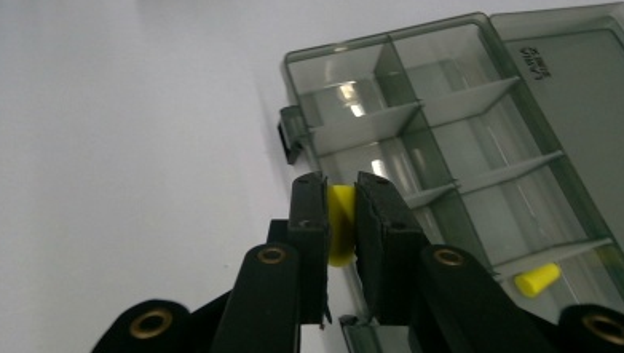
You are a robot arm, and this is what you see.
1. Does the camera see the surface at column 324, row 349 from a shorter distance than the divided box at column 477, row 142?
yes
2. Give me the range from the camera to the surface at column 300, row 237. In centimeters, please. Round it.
7
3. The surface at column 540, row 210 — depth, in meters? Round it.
0.22
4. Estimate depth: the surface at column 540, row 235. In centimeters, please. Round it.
21
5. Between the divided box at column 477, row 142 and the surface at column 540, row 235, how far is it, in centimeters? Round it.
7
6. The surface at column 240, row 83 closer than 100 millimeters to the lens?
no
